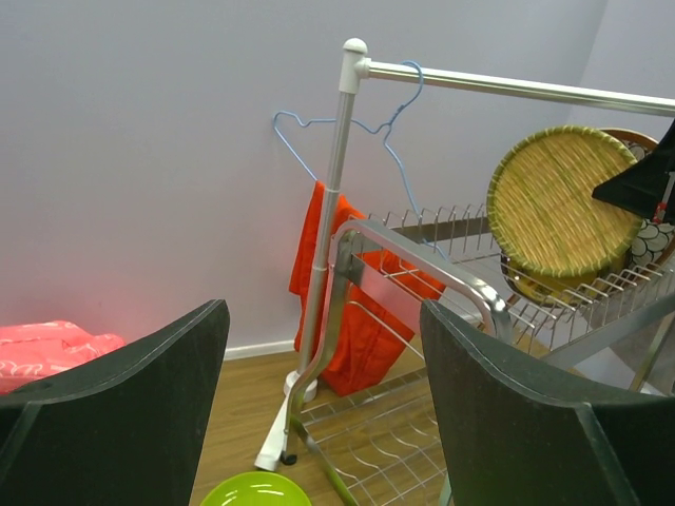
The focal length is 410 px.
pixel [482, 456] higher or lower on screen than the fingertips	lower
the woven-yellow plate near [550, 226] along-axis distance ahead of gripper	27.3 cm
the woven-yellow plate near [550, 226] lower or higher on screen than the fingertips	higher
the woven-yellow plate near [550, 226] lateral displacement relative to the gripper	26.5 cm to the right
